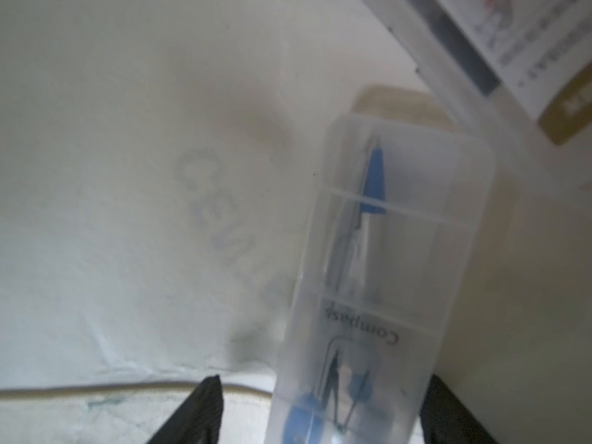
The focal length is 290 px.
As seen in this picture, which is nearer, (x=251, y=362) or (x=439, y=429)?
(x=439, y=429)

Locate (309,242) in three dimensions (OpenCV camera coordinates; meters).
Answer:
(0.005, 0.006, 0.092)

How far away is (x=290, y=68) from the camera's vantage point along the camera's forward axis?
0.084 meters

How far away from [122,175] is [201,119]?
0.032 meters

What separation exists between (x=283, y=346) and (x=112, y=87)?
0.094m

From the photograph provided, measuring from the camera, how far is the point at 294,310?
9.7cm

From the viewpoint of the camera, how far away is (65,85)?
0.095 meters

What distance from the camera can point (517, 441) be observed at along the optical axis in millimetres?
79

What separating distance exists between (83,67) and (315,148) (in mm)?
75

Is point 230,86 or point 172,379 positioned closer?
point 230,86

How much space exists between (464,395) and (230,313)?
0.078 meters

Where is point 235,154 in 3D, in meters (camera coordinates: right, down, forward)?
(-0.019, -0.020, 0.094)

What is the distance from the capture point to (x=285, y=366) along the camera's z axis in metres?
0.101

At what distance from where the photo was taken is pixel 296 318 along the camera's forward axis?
0.097 meters

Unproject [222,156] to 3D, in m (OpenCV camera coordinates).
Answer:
(-0.023, -0.019, 0.095)

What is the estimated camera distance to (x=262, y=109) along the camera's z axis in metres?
0.088

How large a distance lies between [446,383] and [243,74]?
0.104 m

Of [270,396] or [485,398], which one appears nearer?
[485,398]

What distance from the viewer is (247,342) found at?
0.348 ft

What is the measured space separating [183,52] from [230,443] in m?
0.129

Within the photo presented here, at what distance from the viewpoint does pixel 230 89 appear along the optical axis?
0.089m
